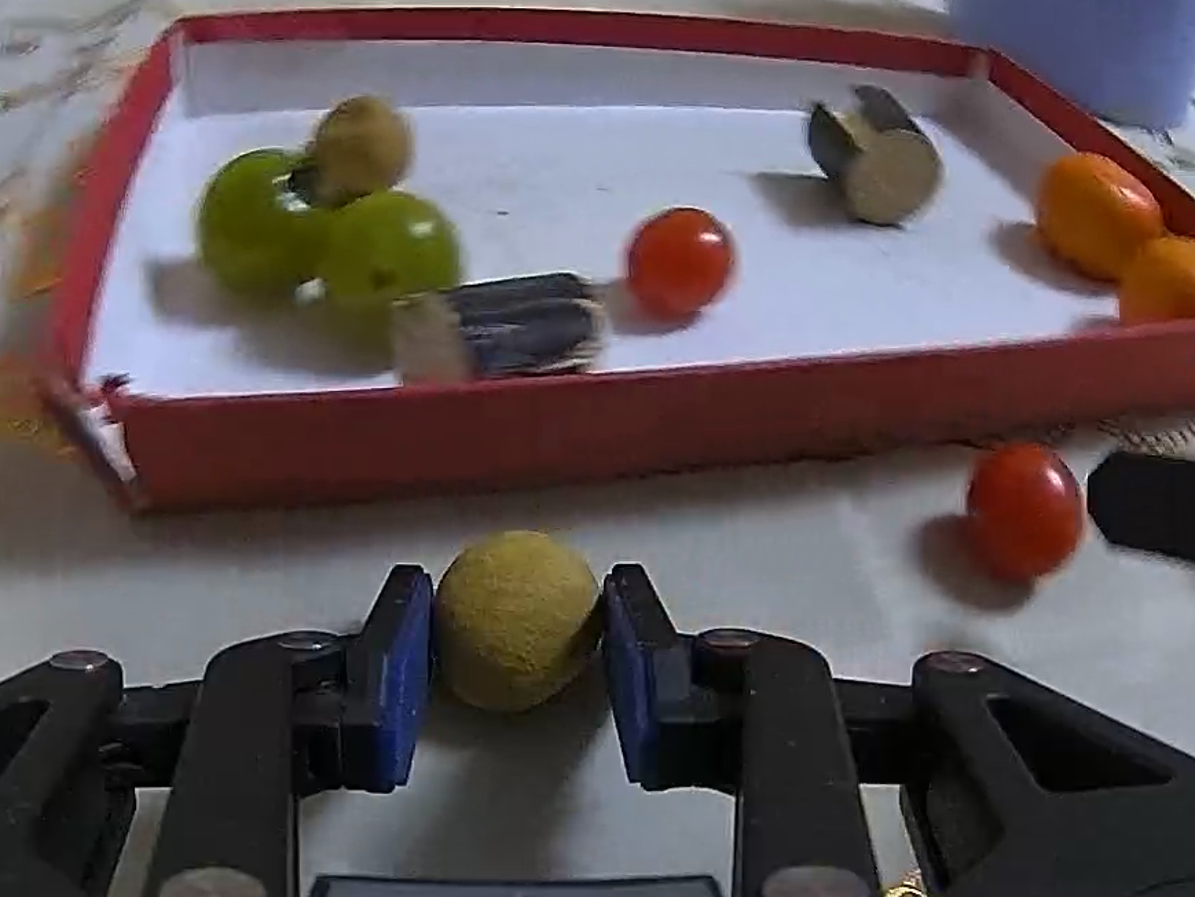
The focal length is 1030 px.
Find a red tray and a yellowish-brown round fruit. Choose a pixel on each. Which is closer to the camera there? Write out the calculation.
Red tray: pixel (560, 127), depth ≈ 34.1 cm
Yellowish-brown round fruit: pixel (513, 606), depth ≈ 14.1 cm
Depths: 14.1 < 34.1
Closer to the camera: yellowish-brown round fruit
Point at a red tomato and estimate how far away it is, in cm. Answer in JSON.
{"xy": [1025, 500], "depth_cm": 18.5}
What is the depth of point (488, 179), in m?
0.31
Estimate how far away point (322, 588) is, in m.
0.18
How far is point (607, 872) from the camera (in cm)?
13.7
